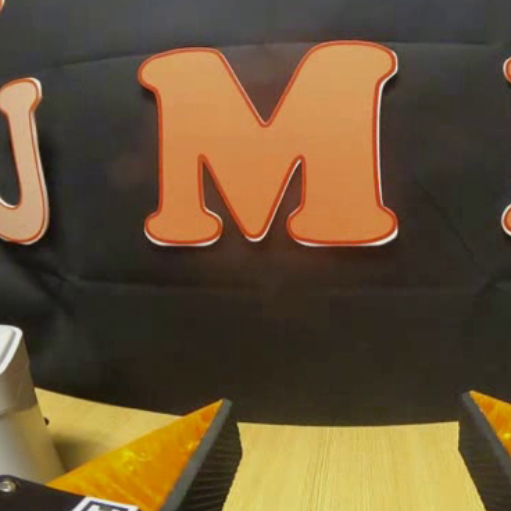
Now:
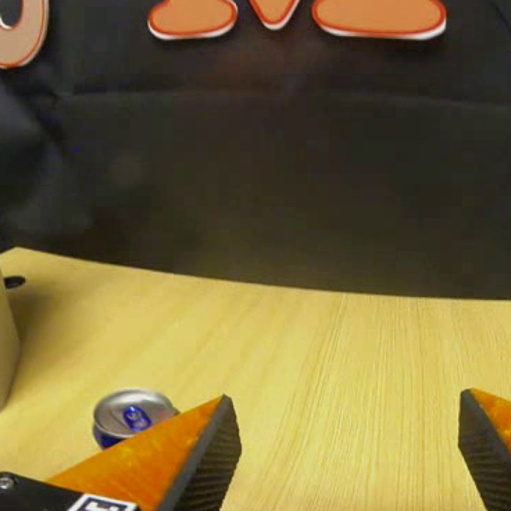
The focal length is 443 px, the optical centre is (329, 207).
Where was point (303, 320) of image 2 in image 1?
[300, 456]
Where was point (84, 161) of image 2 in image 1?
[96, 331]
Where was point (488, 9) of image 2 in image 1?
[432, 210]
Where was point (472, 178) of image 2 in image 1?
[426, 341]
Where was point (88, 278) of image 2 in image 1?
[110, 421]
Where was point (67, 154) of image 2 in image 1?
[75, 322]
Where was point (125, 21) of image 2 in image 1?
[122, 220]
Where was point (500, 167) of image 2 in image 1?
[448, 330]
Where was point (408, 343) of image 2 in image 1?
[386, 469]
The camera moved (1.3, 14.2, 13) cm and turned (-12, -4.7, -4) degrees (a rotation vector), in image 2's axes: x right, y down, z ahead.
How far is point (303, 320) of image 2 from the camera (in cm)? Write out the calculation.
In image 1: (300, 456)
Lens distortion: too large to triangulate
Depth ≈ 52.5 cm
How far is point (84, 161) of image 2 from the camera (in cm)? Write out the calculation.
In image 1: (96, 331)
Lens distortion: too large to triangulate
Depth ≈ 57.2 cm
